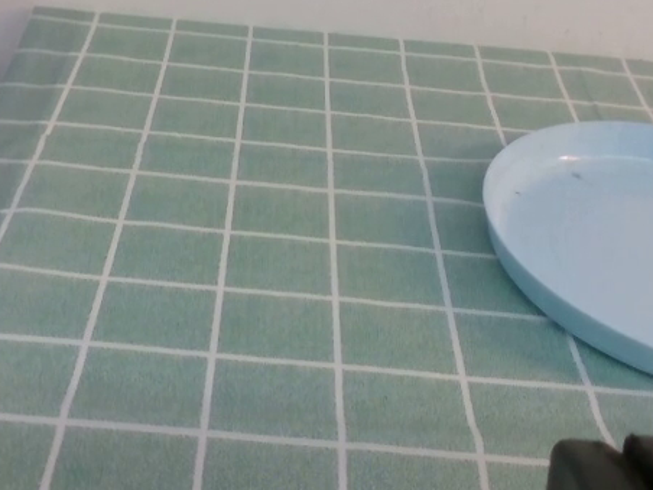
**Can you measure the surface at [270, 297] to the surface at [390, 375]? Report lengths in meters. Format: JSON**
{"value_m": 0.063}

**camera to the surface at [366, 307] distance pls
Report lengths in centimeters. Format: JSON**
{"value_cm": 37.1}

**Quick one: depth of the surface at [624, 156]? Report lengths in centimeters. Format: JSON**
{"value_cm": 49.2}

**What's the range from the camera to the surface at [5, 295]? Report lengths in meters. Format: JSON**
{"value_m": 0.350}

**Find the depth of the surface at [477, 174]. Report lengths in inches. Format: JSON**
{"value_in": 18.5}

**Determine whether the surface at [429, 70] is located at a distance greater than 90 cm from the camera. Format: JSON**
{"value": false}

